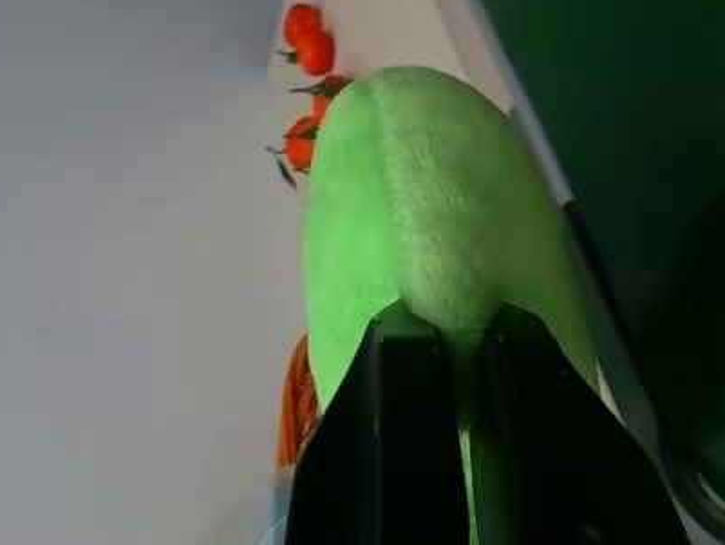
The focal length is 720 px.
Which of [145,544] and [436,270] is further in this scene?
[145,544]

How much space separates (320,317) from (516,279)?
4.9 cm

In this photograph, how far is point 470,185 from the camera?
9.1 cm

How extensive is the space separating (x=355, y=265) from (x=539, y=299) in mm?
27

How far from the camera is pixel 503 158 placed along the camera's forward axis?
0.324 ft

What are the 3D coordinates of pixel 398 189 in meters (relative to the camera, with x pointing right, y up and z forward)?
(0.005, 0.011, 0.091)

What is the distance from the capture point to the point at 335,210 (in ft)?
0.368

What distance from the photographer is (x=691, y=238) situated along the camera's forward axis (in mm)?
145

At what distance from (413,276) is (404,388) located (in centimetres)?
1.8

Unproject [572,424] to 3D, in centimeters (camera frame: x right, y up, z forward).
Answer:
(2.0, -1.5, 6.9)

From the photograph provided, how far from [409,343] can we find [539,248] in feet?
0.110

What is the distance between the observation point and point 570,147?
18.4 cm

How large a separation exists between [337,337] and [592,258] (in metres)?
0.082

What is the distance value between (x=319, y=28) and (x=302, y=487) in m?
0.635

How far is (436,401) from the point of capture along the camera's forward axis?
0.071 m

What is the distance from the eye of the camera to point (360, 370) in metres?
0.076

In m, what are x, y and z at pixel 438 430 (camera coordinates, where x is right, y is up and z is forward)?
(0.007, -0.015, 0.069)

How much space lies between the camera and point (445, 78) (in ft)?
0.351

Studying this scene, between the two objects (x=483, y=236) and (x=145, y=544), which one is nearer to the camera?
(x=483, y=236)

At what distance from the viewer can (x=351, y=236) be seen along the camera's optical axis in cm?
10.4
